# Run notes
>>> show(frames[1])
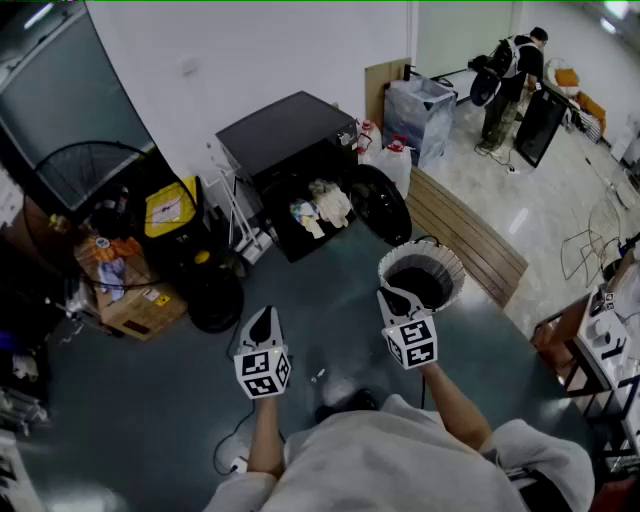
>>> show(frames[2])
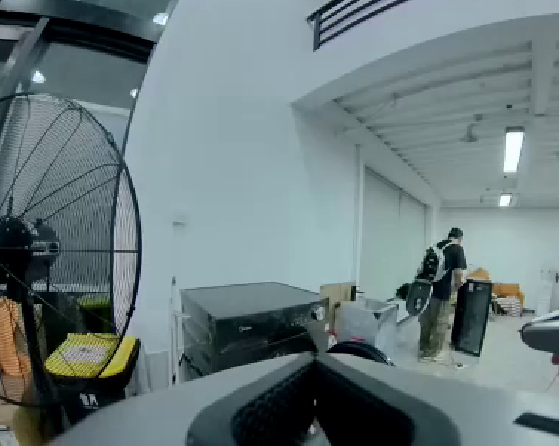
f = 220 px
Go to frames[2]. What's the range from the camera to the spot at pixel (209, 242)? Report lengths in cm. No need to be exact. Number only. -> 142
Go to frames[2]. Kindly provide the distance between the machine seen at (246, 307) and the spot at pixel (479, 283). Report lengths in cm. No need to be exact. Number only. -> 301
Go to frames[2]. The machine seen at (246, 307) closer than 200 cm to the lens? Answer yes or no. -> yes
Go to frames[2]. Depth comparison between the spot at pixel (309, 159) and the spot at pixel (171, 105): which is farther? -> spot at pixel (309, 159)
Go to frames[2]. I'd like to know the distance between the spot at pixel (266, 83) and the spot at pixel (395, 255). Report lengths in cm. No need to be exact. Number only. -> 338
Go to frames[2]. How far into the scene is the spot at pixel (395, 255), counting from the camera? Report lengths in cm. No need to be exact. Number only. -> 364
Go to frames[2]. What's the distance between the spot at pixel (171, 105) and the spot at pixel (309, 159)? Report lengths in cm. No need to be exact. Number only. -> 123
